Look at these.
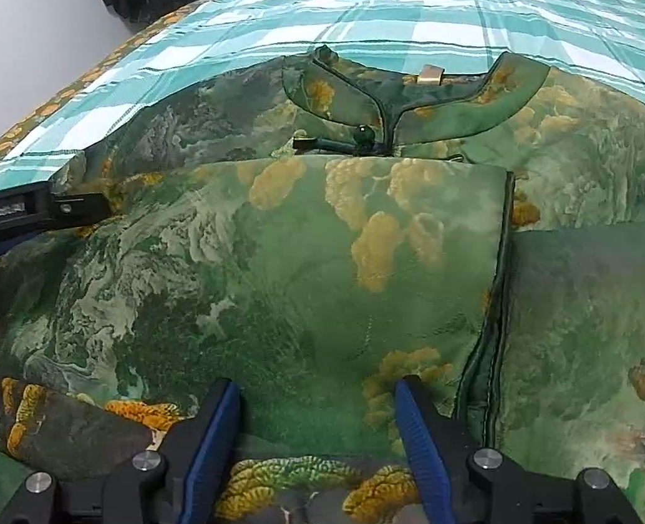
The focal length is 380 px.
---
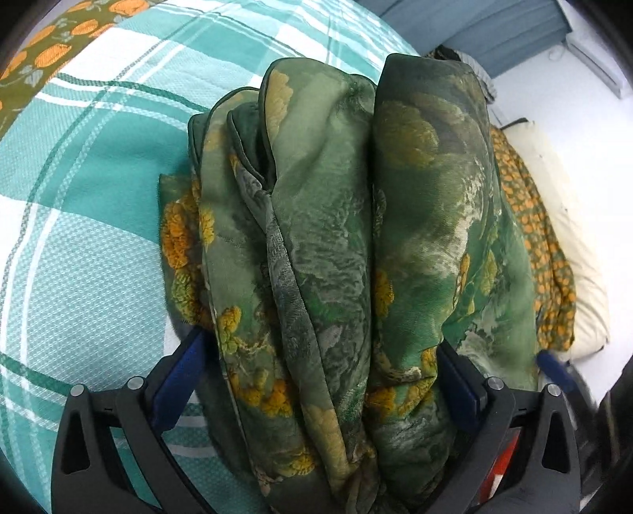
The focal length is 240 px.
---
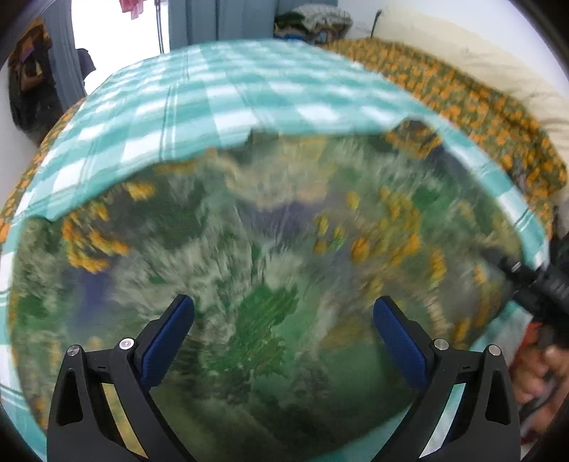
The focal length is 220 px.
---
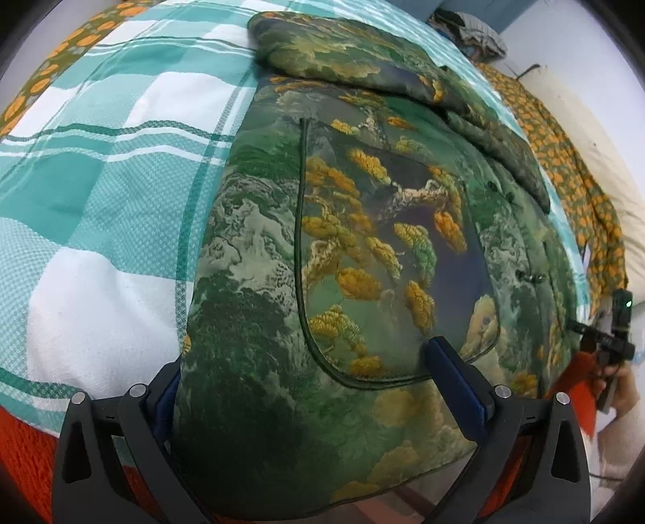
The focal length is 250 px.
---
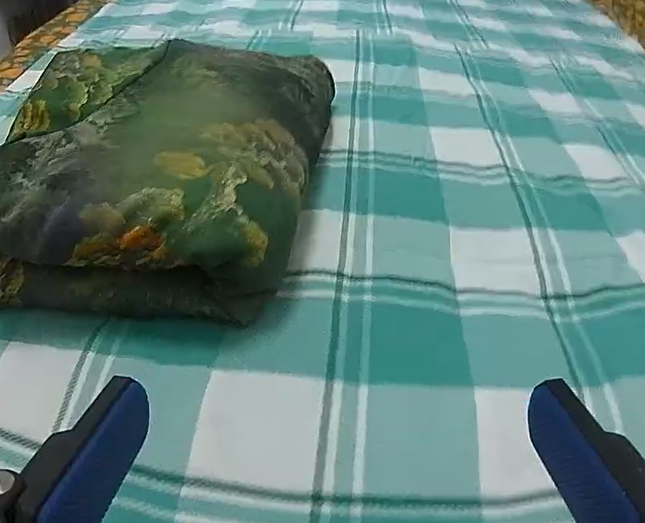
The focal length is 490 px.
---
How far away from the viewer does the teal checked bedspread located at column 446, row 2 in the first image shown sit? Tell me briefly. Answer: 43.8 centimetres.
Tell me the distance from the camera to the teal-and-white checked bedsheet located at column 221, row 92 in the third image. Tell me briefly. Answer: Approximately 41.5 centimetres.
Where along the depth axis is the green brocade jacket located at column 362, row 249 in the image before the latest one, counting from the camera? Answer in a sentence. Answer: The green brocade jacket located at column 362, row 249 in the image before the latest one sits about 11.2 centimetres away.
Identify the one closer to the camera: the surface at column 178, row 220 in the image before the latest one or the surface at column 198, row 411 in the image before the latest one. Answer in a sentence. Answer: The surface at column 198, row 411 in the image before the latest one is nearer.
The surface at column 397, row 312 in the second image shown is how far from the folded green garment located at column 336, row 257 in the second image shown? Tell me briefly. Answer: Somewhere around 2.5 centimetres.
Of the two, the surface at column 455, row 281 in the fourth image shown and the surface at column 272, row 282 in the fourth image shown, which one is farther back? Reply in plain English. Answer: The surface at column 455, row 281 in the fourth image shown.
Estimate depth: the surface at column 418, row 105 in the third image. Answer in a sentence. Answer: The surface at column 418, row 105 in the third image sits about 55.5 centimetres away.
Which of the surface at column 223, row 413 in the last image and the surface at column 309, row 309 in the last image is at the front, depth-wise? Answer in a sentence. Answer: The surface at column 223, row 413 in the last image is nearer.
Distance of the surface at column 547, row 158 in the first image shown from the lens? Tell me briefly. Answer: Looks like 14.5 centimetres.
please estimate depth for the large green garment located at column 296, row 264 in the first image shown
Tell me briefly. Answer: Roughly 11.7 centimetres.
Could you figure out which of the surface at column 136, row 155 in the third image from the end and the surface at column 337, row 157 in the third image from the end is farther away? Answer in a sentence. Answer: My answer is the surface at column 136, row 155 in the third image from the end.
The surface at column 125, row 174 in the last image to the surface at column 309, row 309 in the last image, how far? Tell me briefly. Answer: About 16.4 centimetres apart.
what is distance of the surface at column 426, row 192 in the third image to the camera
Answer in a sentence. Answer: The depth is 18.3 centimetres.
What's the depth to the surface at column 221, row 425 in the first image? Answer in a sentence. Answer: The camera is 8.8 centimetres from the surface at column 221, row 425 in the first image.
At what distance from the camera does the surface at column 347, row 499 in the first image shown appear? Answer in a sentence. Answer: I'd say 7.6 centimetres.
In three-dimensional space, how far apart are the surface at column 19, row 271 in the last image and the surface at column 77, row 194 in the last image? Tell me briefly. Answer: Best guess: 8.2 centimetres.
